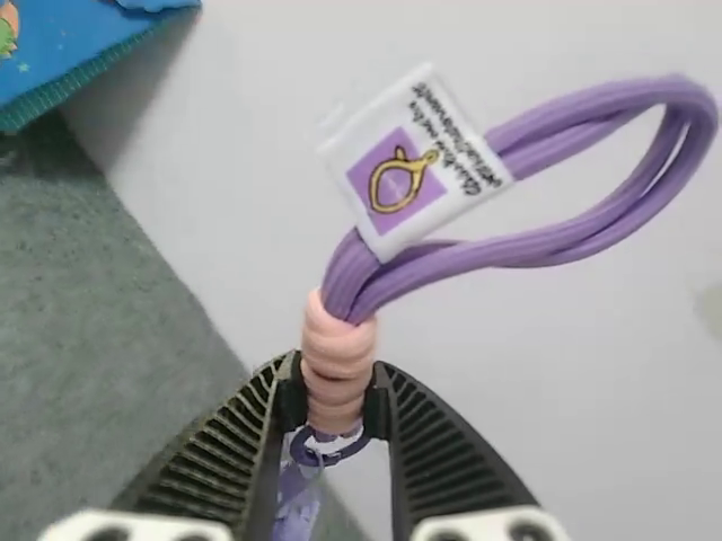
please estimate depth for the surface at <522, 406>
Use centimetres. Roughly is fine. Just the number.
40
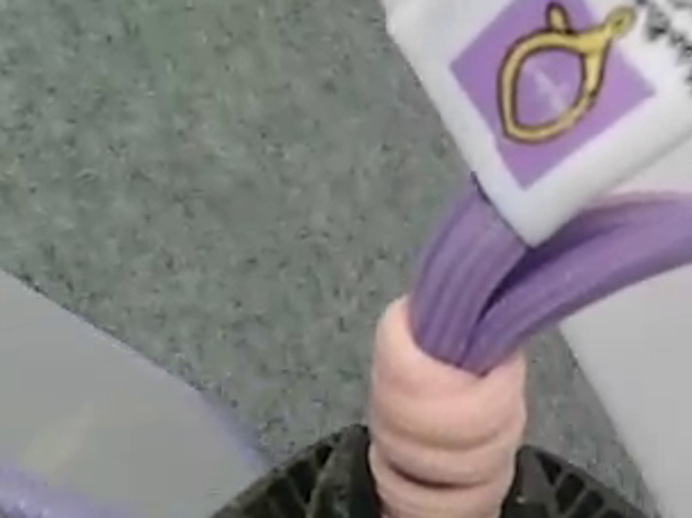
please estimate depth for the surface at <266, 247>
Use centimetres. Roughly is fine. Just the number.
40
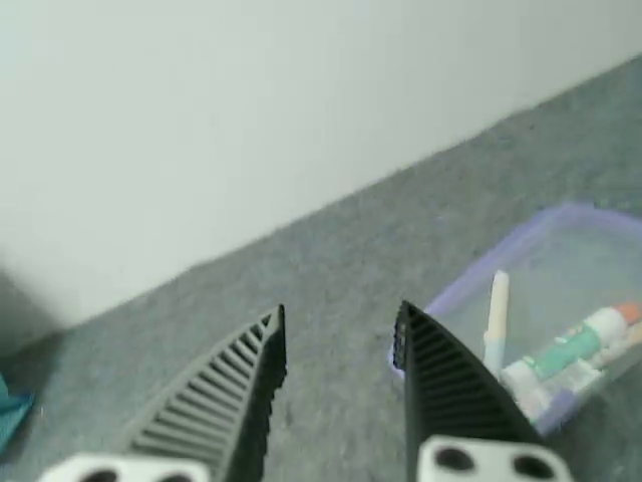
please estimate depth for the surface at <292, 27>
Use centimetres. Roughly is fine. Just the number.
44
